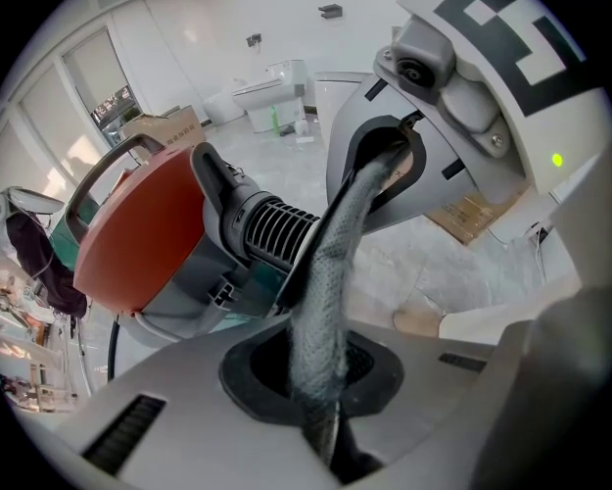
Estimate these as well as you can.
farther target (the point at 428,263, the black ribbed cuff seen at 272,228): The point at 428,263.
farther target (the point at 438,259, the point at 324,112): The point at 324,112.
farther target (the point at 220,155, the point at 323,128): The point at 220,155.
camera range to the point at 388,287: 43.8 centimeters.
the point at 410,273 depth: 44.9 centimeters.
